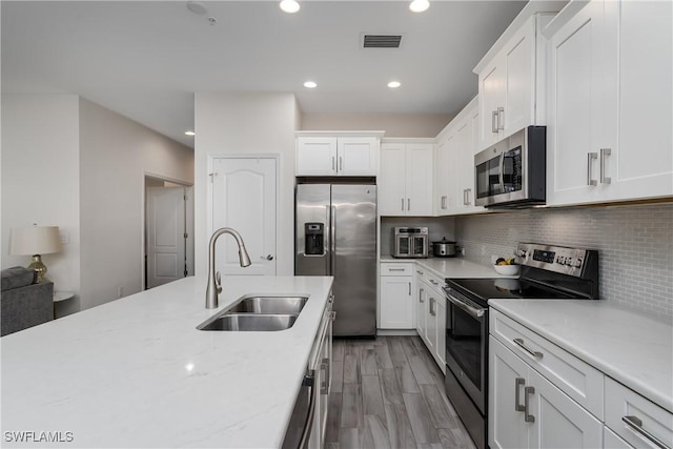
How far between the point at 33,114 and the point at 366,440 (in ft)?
15.7

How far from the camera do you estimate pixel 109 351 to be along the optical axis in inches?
40.3

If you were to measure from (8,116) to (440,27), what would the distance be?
469 centimetres

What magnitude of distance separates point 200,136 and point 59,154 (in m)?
1.68

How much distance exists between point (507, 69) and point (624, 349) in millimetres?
1666

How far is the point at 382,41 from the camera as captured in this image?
2.55 metres

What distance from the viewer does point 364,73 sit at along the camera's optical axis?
10.1 ft

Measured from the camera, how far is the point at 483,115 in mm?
2393

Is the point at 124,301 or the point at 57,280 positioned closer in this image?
the point at 124,301

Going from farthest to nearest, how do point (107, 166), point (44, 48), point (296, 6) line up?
point (107, 166) → point (44, 48) → point (296, 6)

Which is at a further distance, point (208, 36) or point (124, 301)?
point (208, 36)

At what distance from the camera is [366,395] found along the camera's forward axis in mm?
2514

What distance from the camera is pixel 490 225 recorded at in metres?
3.30

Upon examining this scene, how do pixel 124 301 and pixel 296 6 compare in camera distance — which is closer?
pixel 124 301

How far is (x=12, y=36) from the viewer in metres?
2.53

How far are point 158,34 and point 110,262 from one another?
3150mm

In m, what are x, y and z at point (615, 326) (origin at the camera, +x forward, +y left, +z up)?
(1.31, -1.12, -0.41)

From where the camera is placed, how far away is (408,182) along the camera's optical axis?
3.98 m

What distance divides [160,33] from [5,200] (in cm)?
301

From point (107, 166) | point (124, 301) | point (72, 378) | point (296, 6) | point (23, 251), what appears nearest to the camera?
point (72, 378)

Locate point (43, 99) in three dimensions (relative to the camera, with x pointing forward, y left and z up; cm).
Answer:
(373, 336, 143)

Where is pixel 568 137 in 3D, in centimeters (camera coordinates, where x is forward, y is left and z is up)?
(155, -110, 41)

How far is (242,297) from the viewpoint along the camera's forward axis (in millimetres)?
1806
